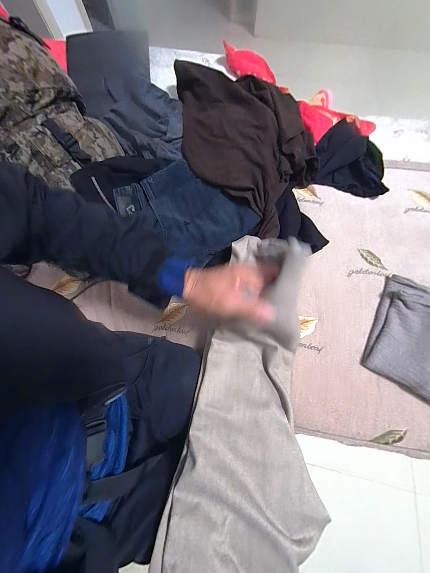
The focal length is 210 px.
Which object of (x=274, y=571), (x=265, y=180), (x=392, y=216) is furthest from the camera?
(x=392, y=216)

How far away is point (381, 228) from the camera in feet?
1.931

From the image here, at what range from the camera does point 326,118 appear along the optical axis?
632 mm

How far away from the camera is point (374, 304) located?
20.45 inches

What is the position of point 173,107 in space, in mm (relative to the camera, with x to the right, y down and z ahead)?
(-118, -513, 603)

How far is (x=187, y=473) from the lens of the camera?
0.352 meters

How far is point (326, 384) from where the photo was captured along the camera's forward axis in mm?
476

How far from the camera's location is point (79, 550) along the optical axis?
26.7 centimetres

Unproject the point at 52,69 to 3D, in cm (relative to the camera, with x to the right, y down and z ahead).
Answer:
(-32.0, -42.8, 41.4)

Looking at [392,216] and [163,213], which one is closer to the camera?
[163,213]

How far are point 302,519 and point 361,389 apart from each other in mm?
267

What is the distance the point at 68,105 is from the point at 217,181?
1.151 ft

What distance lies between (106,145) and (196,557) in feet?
2.602

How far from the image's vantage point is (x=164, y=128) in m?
0.581

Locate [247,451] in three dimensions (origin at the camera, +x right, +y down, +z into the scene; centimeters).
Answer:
(5.8, 29.3, 37.4)

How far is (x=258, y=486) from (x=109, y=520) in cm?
24.6

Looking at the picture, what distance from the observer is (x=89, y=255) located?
0.290m

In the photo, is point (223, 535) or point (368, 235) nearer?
point (223, 535)

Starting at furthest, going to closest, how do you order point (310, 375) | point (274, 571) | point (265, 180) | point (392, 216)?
1. point (392, 216)
2. point (265, 180)
3. point (310, 375)
4. point (274, 571)

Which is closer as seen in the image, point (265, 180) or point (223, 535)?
point (223, 535)

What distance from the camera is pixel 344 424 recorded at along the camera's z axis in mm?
454

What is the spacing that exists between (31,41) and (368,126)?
872mm

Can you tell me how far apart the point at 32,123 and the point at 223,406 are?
0.648m
